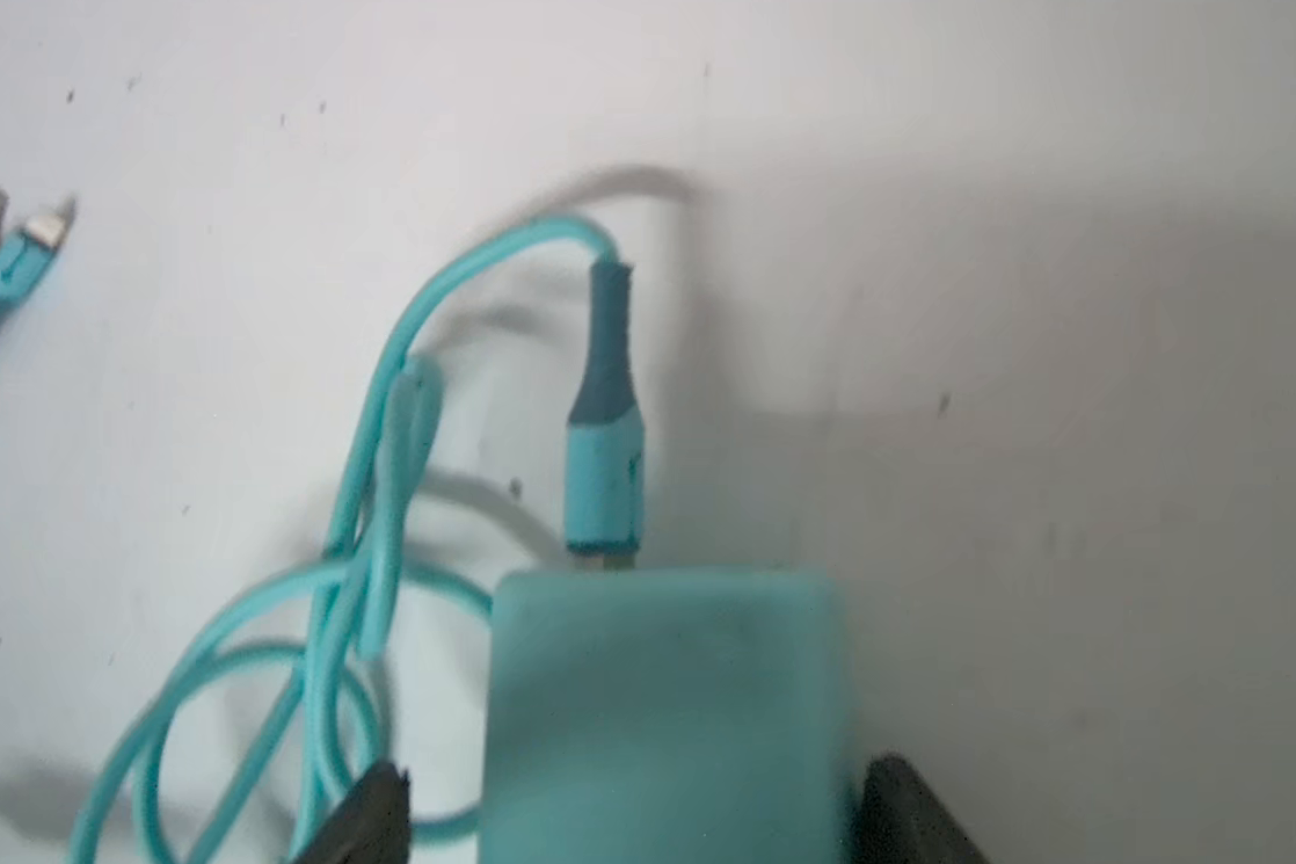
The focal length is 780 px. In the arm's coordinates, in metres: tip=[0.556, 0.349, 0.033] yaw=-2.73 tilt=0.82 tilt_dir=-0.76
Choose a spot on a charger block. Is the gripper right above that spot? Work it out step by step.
Charger block: pixel (668, 806)
Where the gripper would land: (629, 798)
Gap right in the picture ≈ 0.010 m
Gap up in the picture ≈ 0.002 m
Picture right, in the arm's axes = (cos(yaw), sin(yaw)) = (cos(-2.73), sin(-2.73)) = (-0.916, -0.400)
Picture up, in the arm's axes = (-sin(yaw), cos(yaw)) = (0.400, -0.916)
Move = gap right × picture right + gap up × picture up = 0.010 × (-0.916, -0.400) + 0.002 × (0.400, -0.916) = (-0.008, -0.006) m
Target = tip + move = (0.556, 0.349) + (-0.008, -0.006) = (0.548, 0.343) m
Distance to move = √((-0.008)² + (-0.006)²) = 0.010 m
Lined up (within 0.02 m)? 0.010 < 0.02, so yes
